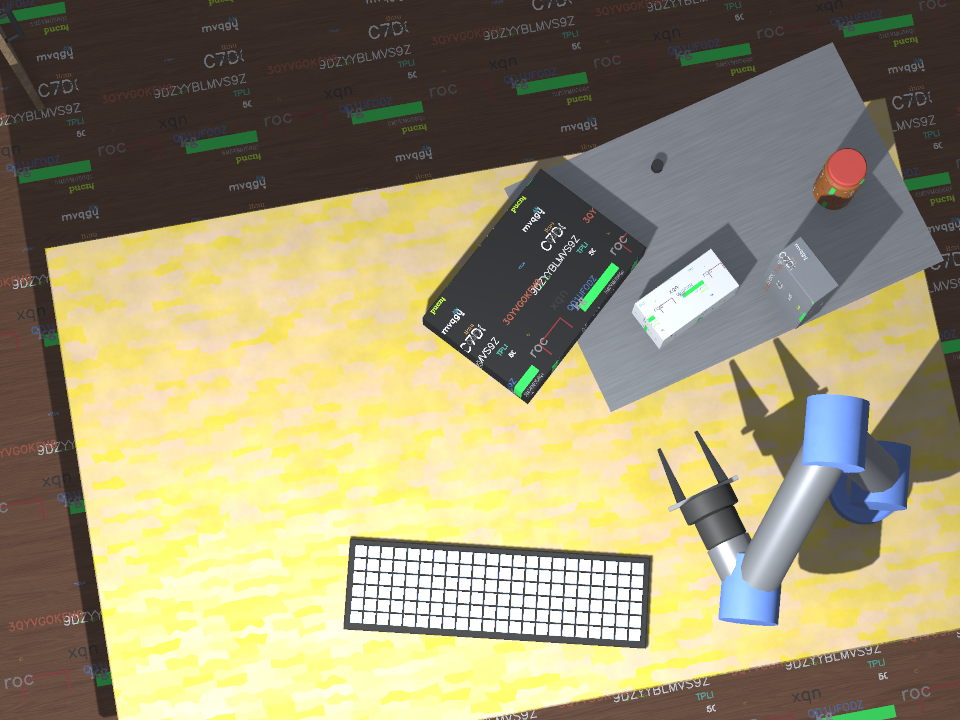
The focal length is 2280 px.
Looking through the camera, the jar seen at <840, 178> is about 3.26 m away.
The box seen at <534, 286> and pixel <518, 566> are 0.41 m apart.
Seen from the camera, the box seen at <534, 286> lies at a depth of 3.31 m.
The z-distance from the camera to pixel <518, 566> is 3.27 m.
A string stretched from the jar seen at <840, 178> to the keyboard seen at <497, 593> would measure 0.77 m.
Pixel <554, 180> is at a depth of 3.34 m.
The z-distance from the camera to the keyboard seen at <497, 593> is 3.27 m.
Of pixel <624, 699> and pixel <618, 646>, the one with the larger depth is pixel <624, 699>.
